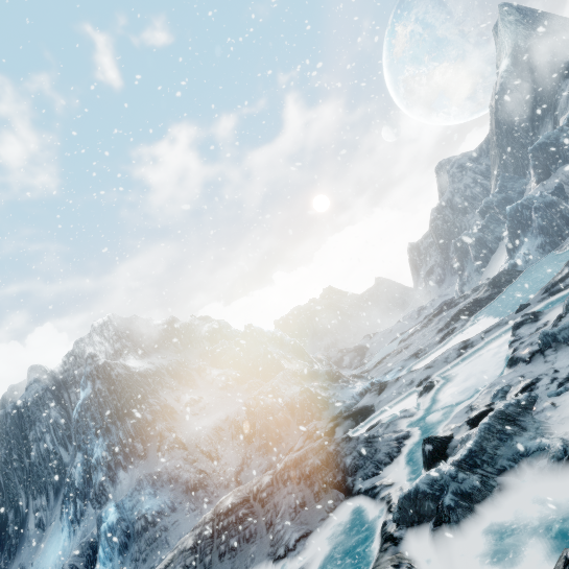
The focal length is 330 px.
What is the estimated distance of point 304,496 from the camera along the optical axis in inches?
414

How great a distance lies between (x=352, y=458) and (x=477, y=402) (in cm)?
420

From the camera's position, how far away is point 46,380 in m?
44.9

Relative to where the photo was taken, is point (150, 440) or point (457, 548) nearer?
point (457, 548)

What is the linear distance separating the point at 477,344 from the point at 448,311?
76.1ft

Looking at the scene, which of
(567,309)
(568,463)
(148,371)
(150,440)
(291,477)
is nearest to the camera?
(568,463)

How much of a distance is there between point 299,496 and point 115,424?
28095 millimetres

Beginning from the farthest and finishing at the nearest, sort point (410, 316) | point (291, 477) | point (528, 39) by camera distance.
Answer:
point (410, 316), point (528, 39), point (291, 477)

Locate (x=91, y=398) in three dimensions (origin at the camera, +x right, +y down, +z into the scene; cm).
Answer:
(-1949, 1159, 3373)

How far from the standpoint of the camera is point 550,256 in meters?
30.1

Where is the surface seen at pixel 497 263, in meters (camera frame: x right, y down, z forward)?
(27.31, -2.55, 42.48)

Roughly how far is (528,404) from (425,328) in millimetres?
33445

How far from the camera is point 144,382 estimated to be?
123 ft

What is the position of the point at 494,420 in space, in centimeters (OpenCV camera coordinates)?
(452, 294, 704)

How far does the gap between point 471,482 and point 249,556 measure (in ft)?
25.2

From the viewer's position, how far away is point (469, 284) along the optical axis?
46391mm

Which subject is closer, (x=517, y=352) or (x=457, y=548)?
(x=457, y=548)

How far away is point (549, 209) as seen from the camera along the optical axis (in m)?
33.5

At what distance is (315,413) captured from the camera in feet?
76.7

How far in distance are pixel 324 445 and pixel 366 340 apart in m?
69.7

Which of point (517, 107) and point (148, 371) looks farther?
point (517, 107)

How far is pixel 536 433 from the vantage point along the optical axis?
6.32 metres

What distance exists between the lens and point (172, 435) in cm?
2746
